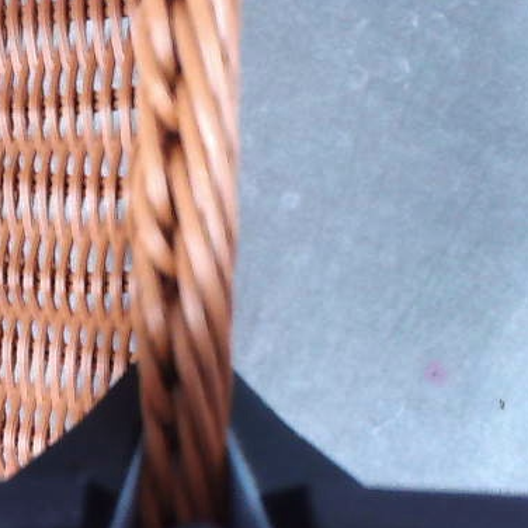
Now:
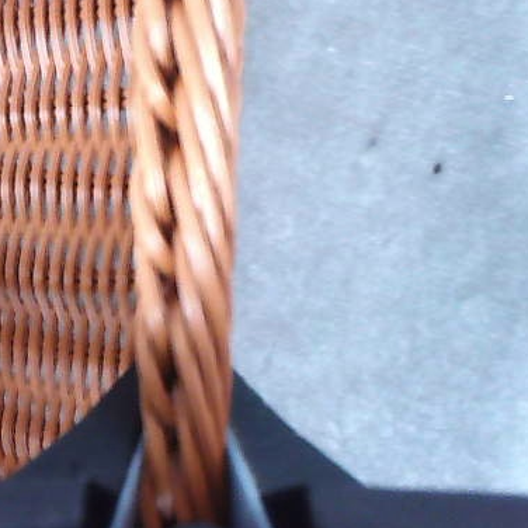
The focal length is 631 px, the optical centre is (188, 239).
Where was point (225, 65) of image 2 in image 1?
moved
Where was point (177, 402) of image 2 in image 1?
moved
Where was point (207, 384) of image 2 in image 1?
moved
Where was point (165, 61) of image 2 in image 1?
moved
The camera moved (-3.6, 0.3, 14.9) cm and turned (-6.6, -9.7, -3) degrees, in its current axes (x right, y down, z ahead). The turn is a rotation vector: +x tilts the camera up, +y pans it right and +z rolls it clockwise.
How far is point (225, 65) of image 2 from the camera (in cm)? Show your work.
Match in image 1: it moved, so can't triangulate
Depth by eye ≈ 9.1 cm
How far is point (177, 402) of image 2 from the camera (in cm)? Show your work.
Match in image 1: it moved, so can't triangulate
Depth by eye ≈ 9.2 cm
